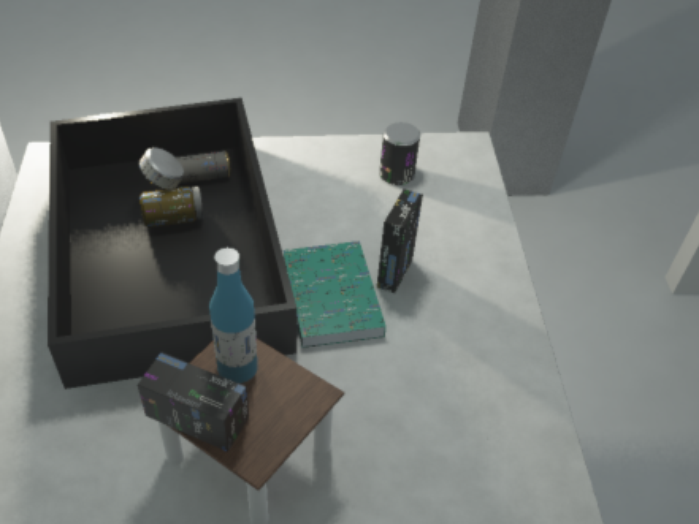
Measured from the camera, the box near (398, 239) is 137 cm away.
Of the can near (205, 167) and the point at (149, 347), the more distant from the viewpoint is the can near (205, 167).
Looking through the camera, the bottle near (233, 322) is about 103 cm away.
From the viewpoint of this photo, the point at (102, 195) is 162 cm away.
